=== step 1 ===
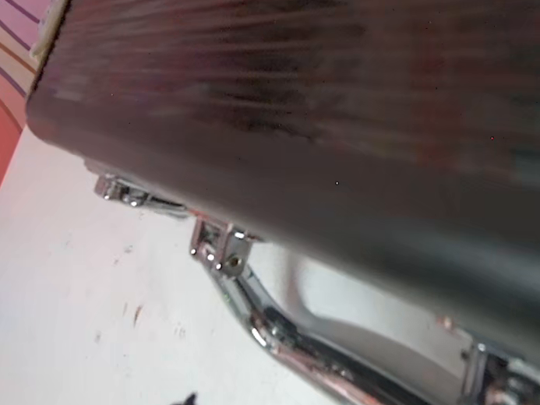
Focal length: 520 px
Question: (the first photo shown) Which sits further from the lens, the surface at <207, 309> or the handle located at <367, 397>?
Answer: The surface at <207, 309>.

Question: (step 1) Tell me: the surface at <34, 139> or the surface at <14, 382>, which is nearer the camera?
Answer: The surface at <14, 382>.

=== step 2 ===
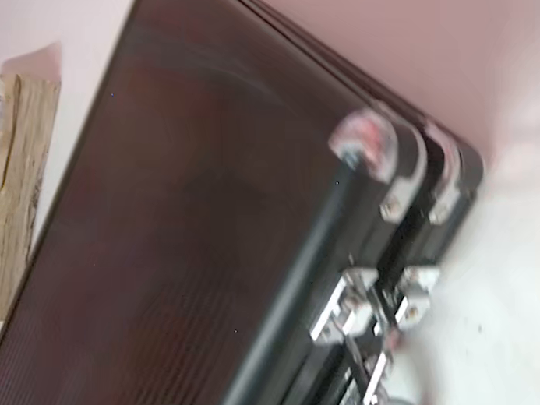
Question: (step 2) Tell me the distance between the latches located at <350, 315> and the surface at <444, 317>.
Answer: 2.5 inches.

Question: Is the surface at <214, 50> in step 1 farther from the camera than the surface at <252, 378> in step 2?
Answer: Nope.

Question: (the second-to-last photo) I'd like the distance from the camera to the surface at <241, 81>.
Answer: 4.1 inches.

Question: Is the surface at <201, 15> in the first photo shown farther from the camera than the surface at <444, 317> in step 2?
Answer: Nope.

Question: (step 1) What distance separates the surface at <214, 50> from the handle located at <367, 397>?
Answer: 3.3 inches.

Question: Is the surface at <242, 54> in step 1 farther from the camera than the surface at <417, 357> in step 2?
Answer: Nope.

